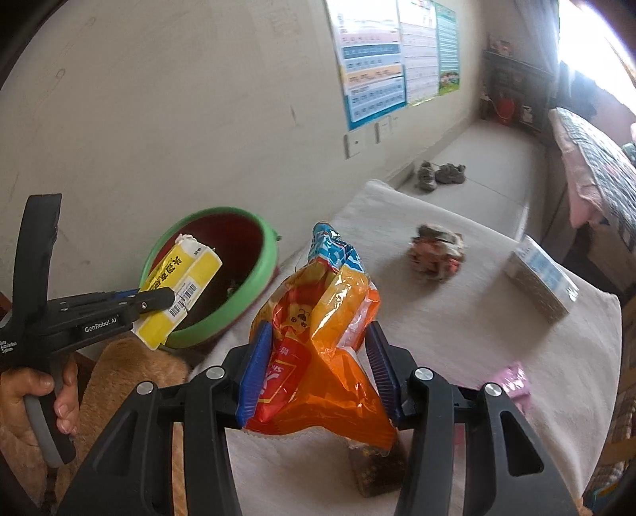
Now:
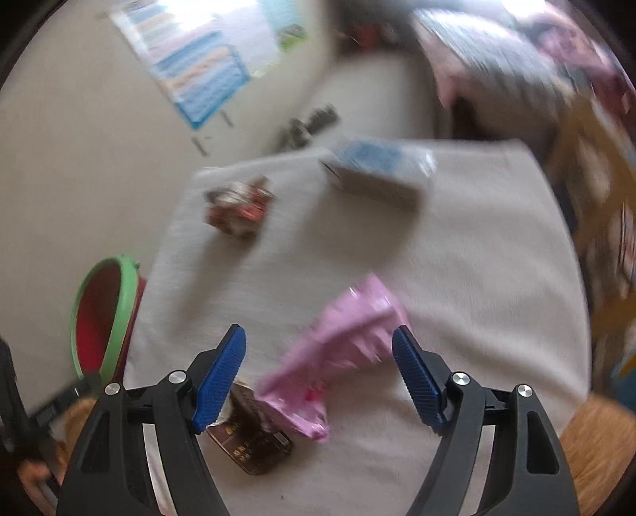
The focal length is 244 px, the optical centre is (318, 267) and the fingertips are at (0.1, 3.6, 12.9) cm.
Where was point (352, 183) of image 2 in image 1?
[524, 281]
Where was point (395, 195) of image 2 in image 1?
[547, 306]
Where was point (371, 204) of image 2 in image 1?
[527, 304]
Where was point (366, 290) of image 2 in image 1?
[516, 372]
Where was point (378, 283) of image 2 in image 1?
[521, 370]
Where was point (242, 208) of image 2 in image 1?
[454, 259]
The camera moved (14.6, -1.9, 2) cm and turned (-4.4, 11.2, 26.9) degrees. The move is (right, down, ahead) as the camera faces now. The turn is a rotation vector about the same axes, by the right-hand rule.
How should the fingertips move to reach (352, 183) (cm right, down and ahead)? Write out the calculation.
In image 1: (524, 281)
Lens distortion: too large to triangulate
Depth by eye ≈ 23.9 cm
Right of the camera ≈ 3.5 cm
Down from the camera ≈ -8.7 cm
From the fingertips = (right, down, depth) − fingertips = (3.5, -8.7, 23.9) − (0.1, 3.6, 12.9) = (3.4, -12.3, 11.0) cm
Between the fingers? no
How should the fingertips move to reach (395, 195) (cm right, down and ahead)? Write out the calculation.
In image 1: (547, 306)
Lens distortion: too large to triangulate
Depth by eye ≈ 21.9 cm
Right of the camera ≈ 7.3 cm
Down from the camera ≈ -7.0 cm
From the fingertips = (right, down, depth) − fingertips = (7.3, -7.0, 21.9) − (0.1, 3.6, 12.9) = (7.2, -10.6, 9.0) cm
Between the fingers? no
